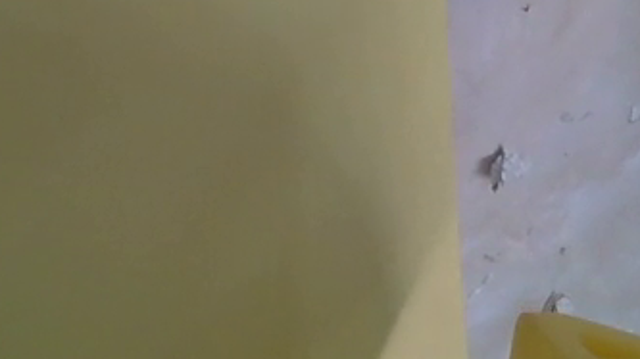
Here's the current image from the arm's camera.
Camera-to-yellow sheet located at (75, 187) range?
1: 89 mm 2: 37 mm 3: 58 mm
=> 1
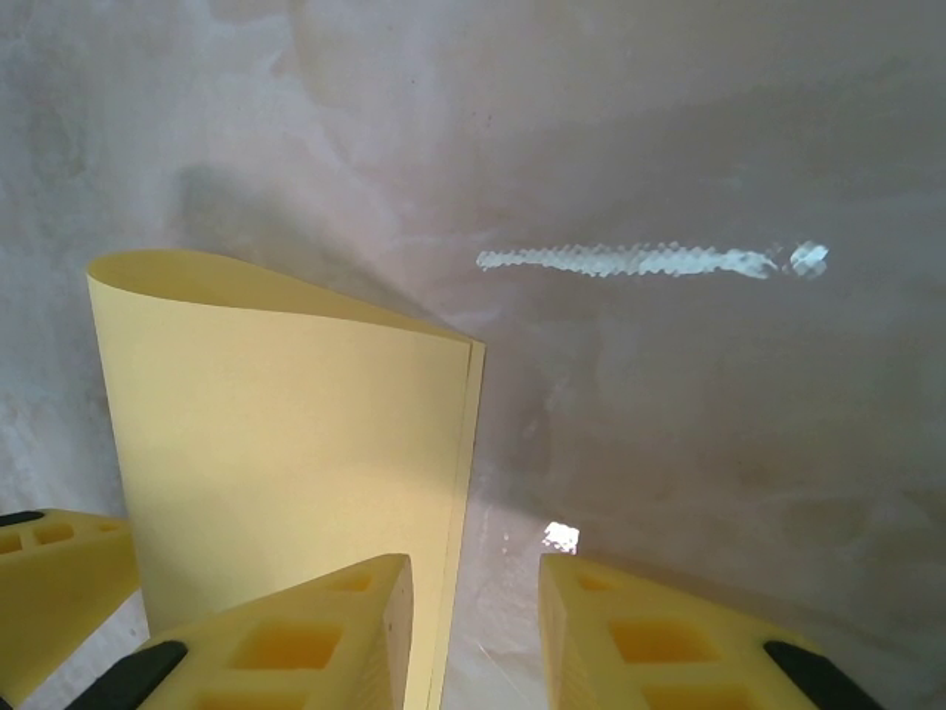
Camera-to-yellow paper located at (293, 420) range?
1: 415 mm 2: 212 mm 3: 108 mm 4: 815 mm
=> 3
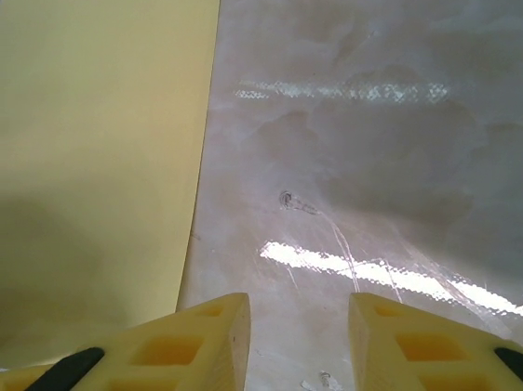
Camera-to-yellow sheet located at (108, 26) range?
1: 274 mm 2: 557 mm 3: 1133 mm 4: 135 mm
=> 4
